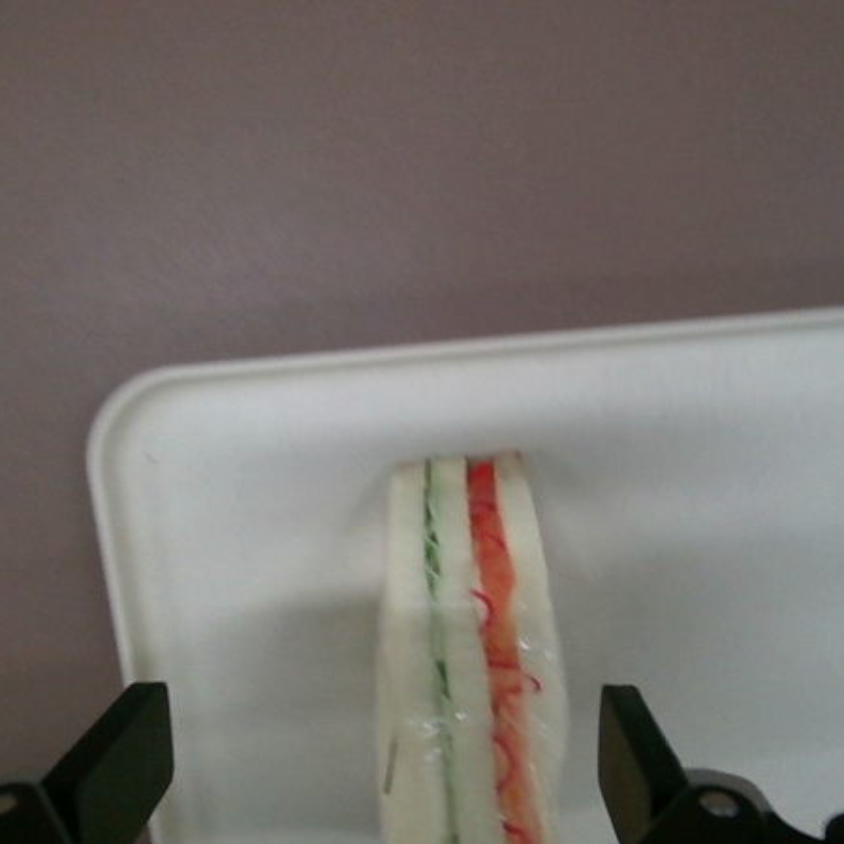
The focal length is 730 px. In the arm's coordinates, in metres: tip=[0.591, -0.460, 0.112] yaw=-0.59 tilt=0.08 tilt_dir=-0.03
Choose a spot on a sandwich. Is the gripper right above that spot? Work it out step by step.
Sandwich: pixel (470, 658)
Where the gripper would land: (390, 595)
Offset right in the image ~ 0.024 m
Offset up in the image ~ -0.015 m
Image right, in the arm's axes = (cos(yaw), sin(yaw)) = (cos(-0.59), sin(-0.59)) = (0.831, -0.556)
Image up, in the arm's axes = (-sin(yaw), cos(yaw)) = (0.556, 0.831)
Move = offset right * image right + offset up * image up = 0.024 * (0.831, -0.556) + (-0.015) * (0.556, 0.831) = (0.012, -0.026) m
Target = tip + move = (0.591, -0.460) + (0.012, -0.026) = (0.603, -0.486) m
Distance to move = sqrt(0.012**2 + (-0.026)**2) = 0.029 m
Lined up (within 0.02 m)? 0.029 >= 0.02, so no
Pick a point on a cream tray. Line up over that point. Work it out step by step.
Cream tray: pixel (779, 491)
Where the gripper would land: (390, 595)
Offset right in the image ~ 0.152 m
Offset up in the image ~ 0.023 m
Image right, in the arm's axes = (cos(yaw), sin(yaw)) = (cos(-0.59), sin(-0.59)) = (0.831, -0.556)
Image up, in the arm's axes = (-sin(yaw), cos(yaw)) = (0.556, 0.831)
Move = offset right * image right + offset up * image up = 0.152 * (0.831, -0.556) + 0.023 * (0.556, 0.831) = (0.139, -0.065) m
Target = tip + move = (0.591, -0.460) + (0.139, -0.065) = (0.730, -0.525) m
Distance to move = sqrt(0.139**2 + (-0.065)**2) = 0.153 m
Lined up to begin with (within 0.02 m)? 0.153 >= 0.02, so no
